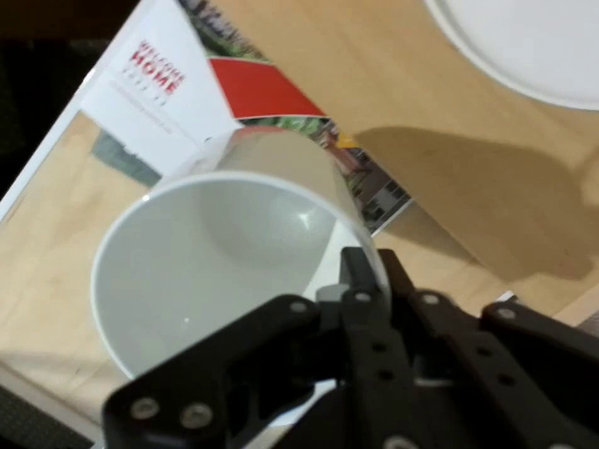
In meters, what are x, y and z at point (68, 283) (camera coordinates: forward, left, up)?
(0.368, 0.185, -0.048)

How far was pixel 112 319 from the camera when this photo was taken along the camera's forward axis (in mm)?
157

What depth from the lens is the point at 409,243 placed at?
35.8cm

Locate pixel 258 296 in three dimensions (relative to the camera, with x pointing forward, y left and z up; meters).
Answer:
(0.223, 0.020, -0.035)

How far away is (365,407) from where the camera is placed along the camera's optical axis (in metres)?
0.08

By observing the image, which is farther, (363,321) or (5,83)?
(5,83)

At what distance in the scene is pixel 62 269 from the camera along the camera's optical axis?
36.3cm

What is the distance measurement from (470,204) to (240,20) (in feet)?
0.60

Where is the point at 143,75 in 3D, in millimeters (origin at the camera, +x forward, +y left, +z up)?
(306, 104, 99)

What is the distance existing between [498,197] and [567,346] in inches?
8.33

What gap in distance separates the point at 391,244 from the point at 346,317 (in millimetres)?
249

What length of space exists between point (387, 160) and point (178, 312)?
0.17 meters

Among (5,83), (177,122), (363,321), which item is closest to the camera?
(363,321)

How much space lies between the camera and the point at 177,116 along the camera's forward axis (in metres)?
0.32

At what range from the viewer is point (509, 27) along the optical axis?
10.28 inches

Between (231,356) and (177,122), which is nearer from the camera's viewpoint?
(231,356)

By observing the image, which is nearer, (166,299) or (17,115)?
(166,299)

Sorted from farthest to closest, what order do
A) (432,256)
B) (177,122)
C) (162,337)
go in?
(432,256) > (177,122) > (162,337)

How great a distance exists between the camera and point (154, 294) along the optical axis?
18.0 centimetres

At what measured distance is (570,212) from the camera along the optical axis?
1.000 ft

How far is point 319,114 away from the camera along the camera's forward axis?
316mm

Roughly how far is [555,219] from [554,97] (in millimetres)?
84
